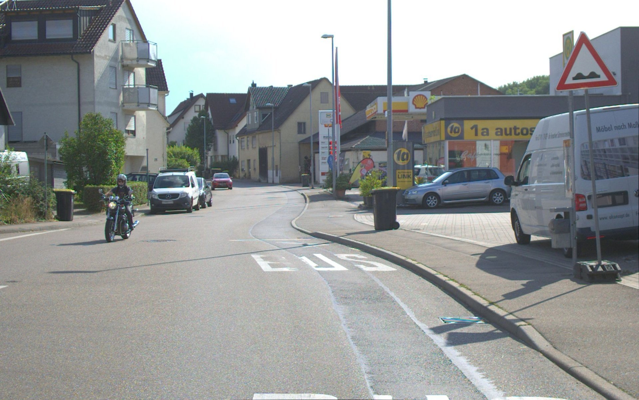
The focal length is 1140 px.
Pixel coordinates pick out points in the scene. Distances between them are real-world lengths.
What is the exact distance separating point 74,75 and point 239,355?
59.4m

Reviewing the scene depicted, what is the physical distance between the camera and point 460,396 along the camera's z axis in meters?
8.19

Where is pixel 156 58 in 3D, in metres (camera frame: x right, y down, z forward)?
(-10.04, -8.46, 70.96)

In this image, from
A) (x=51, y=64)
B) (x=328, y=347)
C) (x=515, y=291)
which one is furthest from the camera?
(x=51, y=64)

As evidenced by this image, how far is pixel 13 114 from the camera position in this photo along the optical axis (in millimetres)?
56772

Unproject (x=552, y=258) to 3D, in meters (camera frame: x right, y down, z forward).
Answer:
(3.92, 1.04, 18.99)

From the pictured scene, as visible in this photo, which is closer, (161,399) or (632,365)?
(161,399)

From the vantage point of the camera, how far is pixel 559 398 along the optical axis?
8188mm

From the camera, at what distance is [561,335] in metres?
10.6

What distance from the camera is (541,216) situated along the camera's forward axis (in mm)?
21305

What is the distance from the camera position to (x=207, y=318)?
12.4 m

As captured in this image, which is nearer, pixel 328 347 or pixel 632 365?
pixel 632 365

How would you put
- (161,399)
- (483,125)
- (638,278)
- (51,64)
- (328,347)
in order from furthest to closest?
(51,64)
(483,125)
(638,278)
(328,347)
(161,399)

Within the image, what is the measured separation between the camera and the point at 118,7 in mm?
70201

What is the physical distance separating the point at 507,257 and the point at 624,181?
2.37 metres

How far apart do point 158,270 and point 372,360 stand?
9526 millimetres

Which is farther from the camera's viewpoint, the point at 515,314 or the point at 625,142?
the point at 625,142

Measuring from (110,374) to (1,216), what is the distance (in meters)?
26.4

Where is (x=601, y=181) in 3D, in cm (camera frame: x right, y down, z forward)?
(458, -23, 1837)

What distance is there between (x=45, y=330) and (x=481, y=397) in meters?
5.05

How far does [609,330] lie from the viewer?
10829mm

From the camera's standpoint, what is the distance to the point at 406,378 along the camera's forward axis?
8.84 m

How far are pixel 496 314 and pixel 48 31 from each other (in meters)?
59.0
